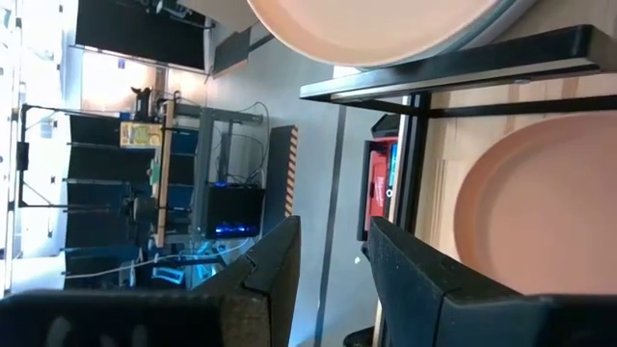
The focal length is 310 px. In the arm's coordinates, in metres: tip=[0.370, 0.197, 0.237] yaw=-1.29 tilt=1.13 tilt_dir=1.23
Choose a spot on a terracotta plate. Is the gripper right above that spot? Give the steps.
Terracotta plate: at (536, 211)
Spot straight below the gripper: (615, 234)
Offset right in the image ≈ -0.047 m
Offset up in the image ≈ 0.020 m
Image right, in the arm's axes = (cos(yaw), sin(yaw)) = (cos(-1.29), sin(-1.29)) = (0.277, -0.961)
Image up, in the arm's axes = (-sin(yaw), cos(yaw)) = (0.961, 0.277)
Move = offset right × image right + offset up × image up = -0.047 × (0.277, -0.961) + 0.020 × (0.961, 0.277) = (0.006, 0.051) m
Goal = tip + move = (0.370, 0.197) + (0.006, 0.051) = (0.376, 0.248) m
Length of the move = √(0.006² + 0.051²) = 0.051 m
Lined up (within 0.02 m)? 0.051 ≥ 0.02, so no
